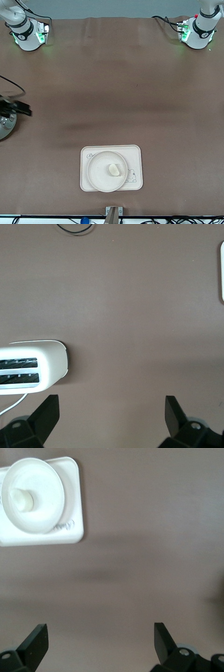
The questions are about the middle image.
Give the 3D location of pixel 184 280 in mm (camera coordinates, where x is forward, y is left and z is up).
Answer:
(601, -247, 190)

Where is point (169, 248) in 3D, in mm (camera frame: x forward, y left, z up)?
(598, -196, 295)

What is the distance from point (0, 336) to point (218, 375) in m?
0.79

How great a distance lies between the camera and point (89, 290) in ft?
2.05

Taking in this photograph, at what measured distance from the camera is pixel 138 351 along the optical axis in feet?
2.06

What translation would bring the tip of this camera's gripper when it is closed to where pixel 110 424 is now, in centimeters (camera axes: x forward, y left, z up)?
(48.7, 0.4, -25.6)

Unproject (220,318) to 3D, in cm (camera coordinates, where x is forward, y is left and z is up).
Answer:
(59.9, -37.3, 6.1)

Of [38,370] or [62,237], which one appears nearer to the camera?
[38,370]

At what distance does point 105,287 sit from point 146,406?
1.452ft

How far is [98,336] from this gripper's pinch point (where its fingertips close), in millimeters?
476

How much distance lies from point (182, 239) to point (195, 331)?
314mm

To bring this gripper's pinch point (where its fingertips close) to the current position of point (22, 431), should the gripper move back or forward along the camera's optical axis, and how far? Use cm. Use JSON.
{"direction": "back", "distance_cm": 6.1}

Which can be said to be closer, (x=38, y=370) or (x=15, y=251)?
(x=38, y=370)

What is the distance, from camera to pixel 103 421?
651mm

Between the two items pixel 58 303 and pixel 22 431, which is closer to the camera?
pixel 22 431

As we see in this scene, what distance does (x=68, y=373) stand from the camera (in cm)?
65.0

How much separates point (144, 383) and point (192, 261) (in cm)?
45.0

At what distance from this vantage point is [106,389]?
0.64 metres

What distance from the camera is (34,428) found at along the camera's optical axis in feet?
0.38

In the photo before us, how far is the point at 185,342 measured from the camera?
0.61m

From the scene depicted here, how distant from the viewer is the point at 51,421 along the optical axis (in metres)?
0.14

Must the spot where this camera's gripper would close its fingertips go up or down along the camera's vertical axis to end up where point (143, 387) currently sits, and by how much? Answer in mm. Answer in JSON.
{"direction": "down", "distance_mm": 117}

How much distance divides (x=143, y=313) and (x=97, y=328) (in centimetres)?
16.6

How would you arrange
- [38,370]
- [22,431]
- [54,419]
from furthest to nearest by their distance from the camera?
1. [38,370]
2. [54,419]
3. [22,431]

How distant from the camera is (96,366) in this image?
641 mm

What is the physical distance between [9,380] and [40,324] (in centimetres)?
20.3

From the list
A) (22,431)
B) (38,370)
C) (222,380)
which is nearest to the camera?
(22,431)
